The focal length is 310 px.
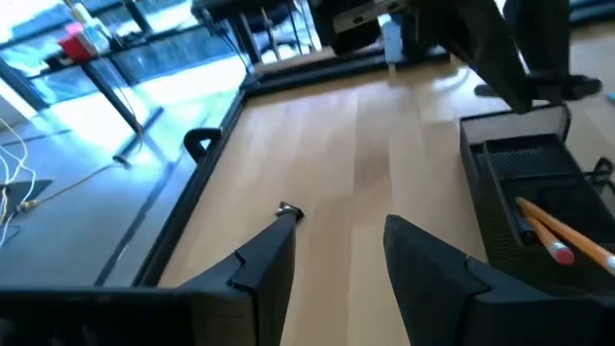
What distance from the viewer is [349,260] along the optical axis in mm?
325

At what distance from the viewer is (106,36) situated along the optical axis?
195.7 centimetres

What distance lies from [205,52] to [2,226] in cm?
220.5

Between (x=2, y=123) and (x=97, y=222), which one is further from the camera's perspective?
(x=2, y=123)

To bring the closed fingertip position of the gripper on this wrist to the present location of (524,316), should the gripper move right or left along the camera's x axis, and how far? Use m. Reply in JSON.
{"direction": "right", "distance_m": 0.021}

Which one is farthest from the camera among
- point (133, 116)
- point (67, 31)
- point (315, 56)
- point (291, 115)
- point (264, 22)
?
point (133, 116)

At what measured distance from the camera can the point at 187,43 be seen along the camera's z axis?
10.182 ft

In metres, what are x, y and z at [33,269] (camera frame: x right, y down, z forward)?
(-1.606, 0.542, 1.784)

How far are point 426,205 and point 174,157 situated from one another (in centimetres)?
221.6

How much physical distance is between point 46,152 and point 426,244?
400.7 centimetres

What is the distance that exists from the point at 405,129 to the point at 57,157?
3.54 metres

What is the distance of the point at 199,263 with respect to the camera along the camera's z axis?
384mm

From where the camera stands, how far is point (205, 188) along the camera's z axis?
490 millimetres

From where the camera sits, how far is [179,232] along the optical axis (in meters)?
0.43

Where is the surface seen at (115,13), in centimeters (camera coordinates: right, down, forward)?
(-183.3, -152.7, 289.8)

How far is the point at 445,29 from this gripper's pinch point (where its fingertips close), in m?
0.14

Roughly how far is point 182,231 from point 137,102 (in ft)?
11.25

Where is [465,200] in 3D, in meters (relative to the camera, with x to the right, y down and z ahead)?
(0.169, 0.027, 0.337)

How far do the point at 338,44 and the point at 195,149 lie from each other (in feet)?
1.44

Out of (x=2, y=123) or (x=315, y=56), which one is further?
(x=2, y=123)

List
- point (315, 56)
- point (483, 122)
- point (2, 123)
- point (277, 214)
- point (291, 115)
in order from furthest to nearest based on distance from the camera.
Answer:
point (2, 123) > point (315, 56) > point (291, 115) > point (277, 214) > point (483, 122)

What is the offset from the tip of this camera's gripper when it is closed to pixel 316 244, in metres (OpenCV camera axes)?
(-0.003, 0.058, 0.243)

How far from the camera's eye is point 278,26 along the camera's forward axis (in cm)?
257.2

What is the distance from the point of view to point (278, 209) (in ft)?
1.35

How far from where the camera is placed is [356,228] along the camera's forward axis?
0.35 meters

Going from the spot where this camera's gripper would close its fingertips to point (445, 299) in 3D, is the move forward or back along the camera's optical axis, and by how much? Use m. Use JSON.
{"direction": "back", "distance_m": 0.044}

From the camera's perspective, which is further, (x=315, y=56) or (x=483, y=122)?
(x=315, y=56)
